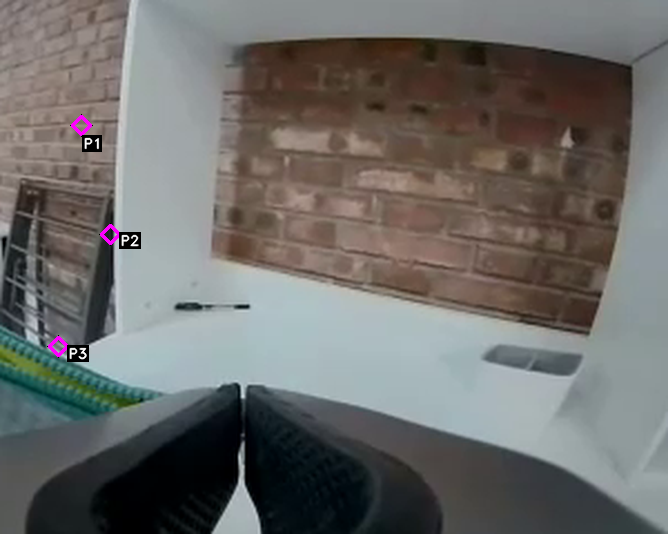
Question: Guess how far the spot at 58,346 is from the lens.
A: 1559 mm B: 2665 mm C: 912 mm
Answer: C

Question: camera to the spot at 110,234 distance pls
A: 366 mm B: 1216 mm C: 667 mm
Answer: C

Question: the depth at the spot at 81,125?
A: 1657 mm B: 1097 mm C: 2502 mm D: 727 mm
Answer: D

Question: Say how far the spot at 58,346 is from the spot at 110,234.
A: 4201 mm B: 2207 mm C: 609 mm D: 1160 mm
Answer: C

